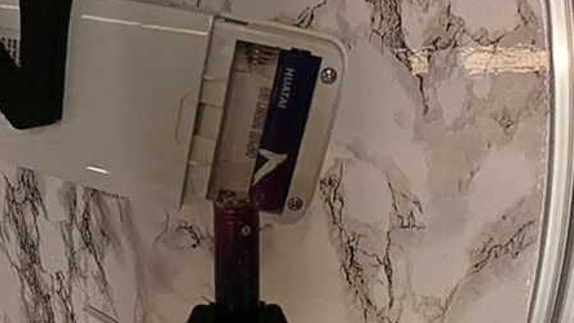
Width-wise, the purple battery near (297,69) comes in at 1.0 centimetres.
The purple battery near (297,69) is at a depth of 10.6 centimetres.
